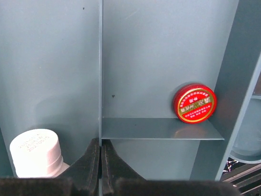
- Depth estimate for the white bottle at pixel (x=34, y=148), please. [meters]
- Around 0.119 m.
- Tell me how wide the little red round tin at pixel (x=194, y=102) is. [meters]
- Around 0.026 m.
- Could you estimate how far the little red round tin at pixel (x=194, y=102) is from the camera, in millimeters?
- Around 128 mm.
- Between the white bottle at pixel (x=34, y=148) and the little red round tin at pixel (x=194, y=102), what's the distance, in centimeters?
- Around 10.0 cm.
